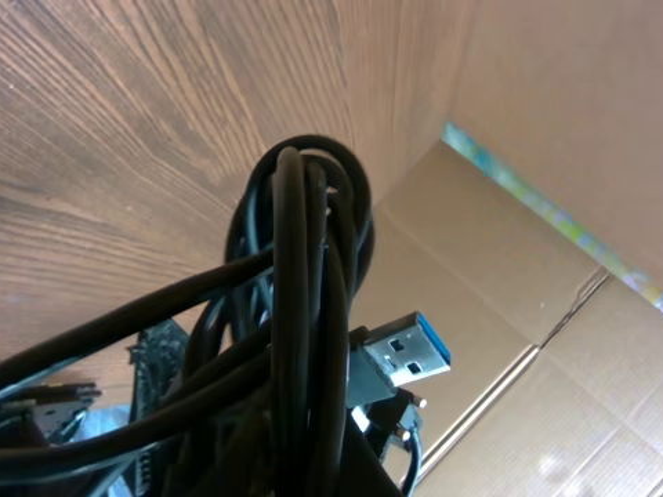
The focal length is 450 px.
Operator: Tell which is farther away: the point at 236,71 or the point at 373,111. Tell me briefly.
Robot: My answer is the point at 373,111.
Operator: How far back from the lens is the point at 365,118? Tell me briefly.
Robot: It's 632 millimetres away.
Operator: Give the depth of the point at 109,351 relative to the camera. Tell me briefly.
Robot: About 541 millimetres from the camera.
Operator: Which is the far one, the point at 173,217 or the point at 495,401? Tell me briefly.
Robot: My answer is the point at 495,401.
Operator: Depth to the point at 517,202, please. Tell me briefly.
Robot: 965 millimetres from the camera.
